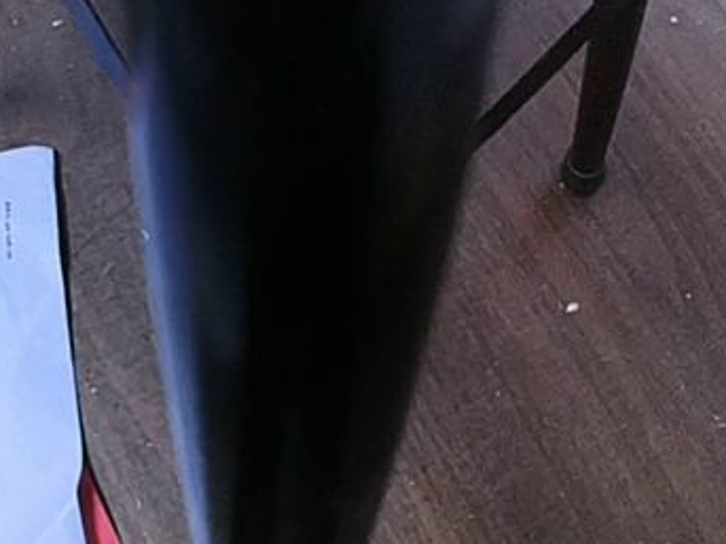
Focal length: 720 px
Input: I want the one farther from the camera, the spot at (155, 422) or the spot at (132, 189).
(A) the spot at (155, 422) (B) the spot at (132, 189)
Output: (B) the spot at (132, 189)
Input: Tell me how far into the scene the spot at (475, 540) sits, measured from the camera.
(A) 111mm (B) 225mm
Output: (B) 225mm
Input: If I'm looking through this camera, how far away is the spot at (426, 470)?
(A) 233mm (B) 446mm
Output: (A) 233mm
